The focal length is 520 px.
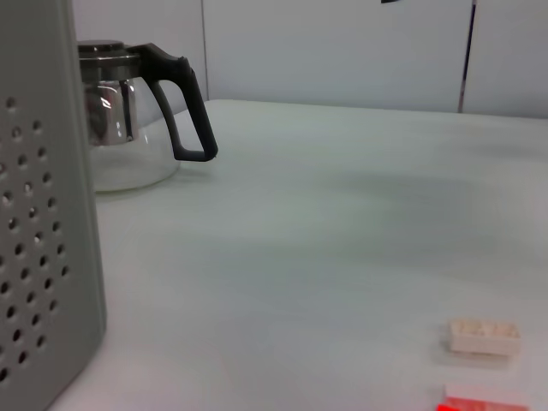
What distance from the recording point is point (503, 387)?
9.36 inches

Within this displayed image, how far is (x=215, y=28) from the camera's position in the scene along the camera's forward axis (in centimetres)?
81.0

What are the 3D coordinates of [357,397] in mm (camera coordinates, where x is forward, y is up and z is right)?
(232, -84, 39)

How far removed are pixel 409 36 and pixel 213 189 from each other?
41.5cm

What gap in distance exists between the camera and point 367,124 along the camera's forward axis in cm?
67.8

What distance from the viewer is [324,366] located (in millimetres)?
251

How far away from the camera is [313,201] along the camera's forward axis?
1.444ft

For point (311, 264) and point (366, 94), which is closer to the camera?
point (311, 264)

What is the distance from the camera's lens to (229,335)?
274mm

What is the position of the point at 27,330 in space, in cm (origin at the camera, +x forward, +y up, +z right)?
(20.0, -4.6, -9.1)

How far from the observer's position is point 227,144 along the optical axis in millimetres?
604

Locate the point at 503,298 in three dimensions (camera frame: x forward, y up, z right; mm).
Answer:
(305, -52, 136)

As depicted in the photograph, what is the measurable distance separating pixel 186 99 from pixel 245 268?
18.4cm

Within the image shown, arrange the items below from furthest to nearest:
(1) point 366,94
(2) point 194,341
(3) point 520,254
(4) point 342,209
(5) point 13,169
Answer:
(1) point 366,94 → (4) point 342,209 → (3) point 520,254 → (2) point 194,341 → (5) point 13,169

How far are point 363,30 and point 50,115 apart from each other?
2.037 ft

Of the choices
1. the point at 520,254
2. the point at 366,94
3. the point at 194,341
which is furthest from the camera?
the point at 366,94

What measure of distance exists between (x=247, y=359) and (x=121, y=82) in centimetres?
28.5

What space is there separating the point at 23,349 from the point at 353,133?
50.8 centimetres

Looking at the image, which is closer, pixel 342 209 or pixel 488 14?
pixel 342 209

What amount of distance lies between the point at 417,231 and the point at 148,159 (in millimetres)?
267

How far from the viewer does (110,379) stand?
24.4cm

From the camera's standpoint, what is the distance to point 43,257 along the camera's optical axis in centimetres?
20.3

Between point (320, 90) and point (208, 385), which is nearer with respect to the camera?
point (208, 385)
